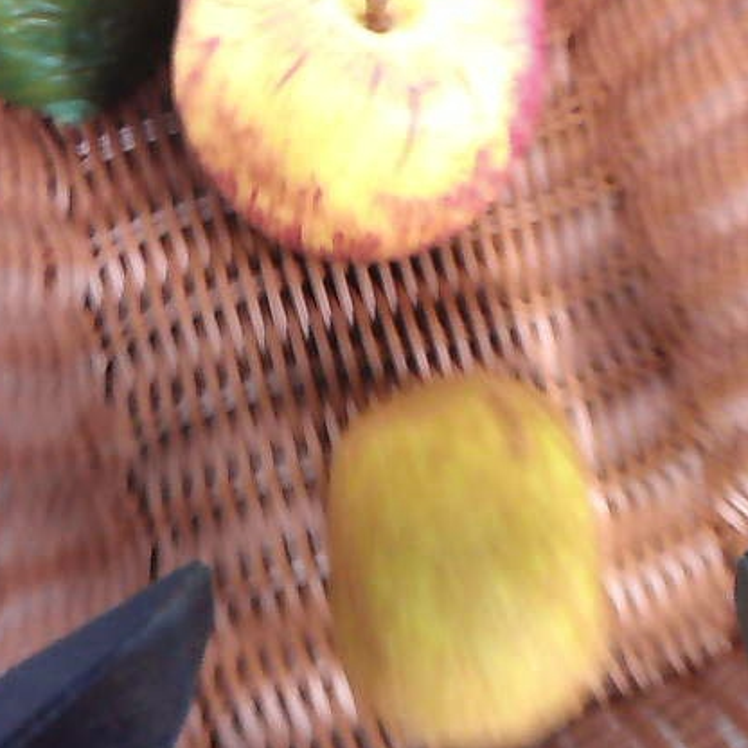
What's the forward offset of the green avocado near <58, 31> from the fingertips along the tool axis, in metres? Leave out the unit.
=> 0.067
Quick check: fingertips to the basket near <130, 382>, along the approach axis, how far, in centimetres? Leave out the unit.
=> 7.3
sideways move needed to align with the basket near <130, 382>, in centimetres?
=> left 8.1
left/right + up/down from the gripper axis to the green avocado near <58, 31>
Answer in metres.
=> left 0.082, up 0.079
